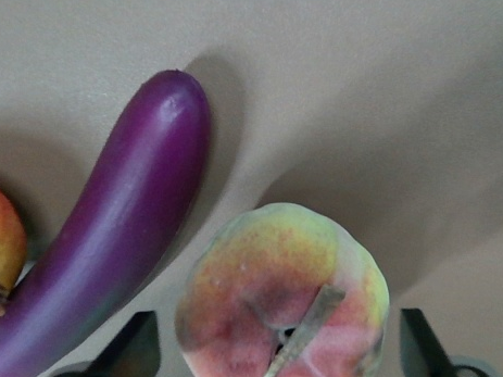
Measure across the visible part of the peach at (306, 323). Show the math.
True size ~ 6.7 cm
Opposite edges: (192, 275), (379, 354)
Size in the image = sqrt((379 - 192)**2 + (354 - 275)**2) = 203 px
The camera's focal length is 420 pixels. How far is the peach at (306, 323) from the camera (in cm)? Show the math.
Depth = focal length * true size / size in the image = 420 * 6.7 / 203 = 13.9 cm
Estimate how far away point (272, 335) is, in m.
0.13
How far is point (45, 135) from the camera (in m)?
0.18
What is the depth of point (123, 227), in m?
0.15
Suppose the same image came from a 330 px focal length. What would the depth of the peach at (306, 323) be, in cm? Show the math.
Depth = focal length * true size / size in the image = 330 * 6.7 / 203 = 10.9 cm
